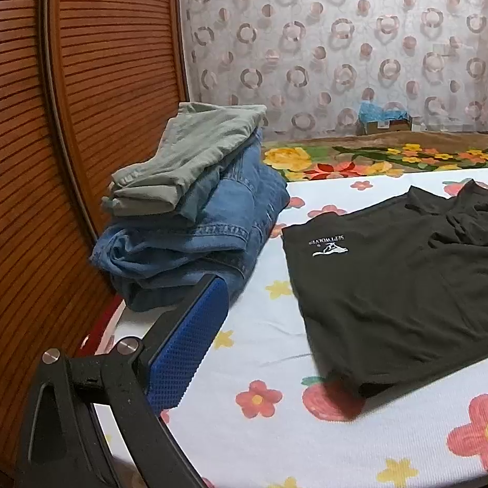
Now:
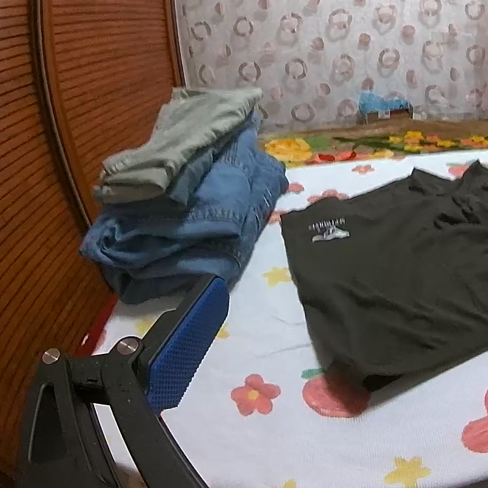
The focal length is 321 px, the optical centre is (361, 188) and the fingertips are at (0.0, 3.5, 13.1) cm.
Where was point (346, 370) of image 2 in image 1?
[344, 379]
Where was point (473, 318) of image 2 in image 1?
[462, 334]
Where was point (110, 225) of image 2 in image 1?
[120, 236]
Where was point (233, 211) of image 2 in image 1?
[238, 227]
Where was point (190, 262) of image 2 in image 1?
[197, 274]
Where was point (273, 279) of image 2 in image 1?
[275, 292]
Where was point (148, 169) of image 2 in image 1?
[159, 186]
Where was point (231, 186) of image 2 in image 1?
[237, 204]
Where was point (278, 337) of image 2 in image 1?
[280, 347]
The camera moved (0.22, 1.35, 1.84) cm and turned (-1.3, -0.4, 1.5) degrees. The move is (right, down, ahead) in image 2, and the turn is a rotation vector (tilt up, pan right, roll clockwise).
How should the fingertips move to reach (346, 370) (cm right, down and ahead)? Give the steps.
Same point in image 1: (344, 379)
Lens distortion: too large to triangulate
Estimated depth: about 19.4 cm
Right of the camera: about -1.0 cm
Down from the camera: about 12.4 cm
Offset = (right, down, depth) - fingertips = (-1.0, 12.4, 19.4) - (0.0, 3.5, 13.1) = (-1.0, 8.9, 6.3) cm
Between the fingers? no
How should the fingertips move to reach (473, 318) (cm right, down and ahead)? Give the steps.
Same point in image 1: (462, 334)
Lens distortion: too large to triangulate
Estimated depth: about 22.8 cm
Right of the camera: about 8.8 cm
Down from the camera: about 10.3 cm
Offset = (right, down, depth) - fingertips = (8.8, 10.3, 22.8) - (0.0, 3.5, 13.1) = (8.8, 6.8, 9.7) cm
Between the fingers? no
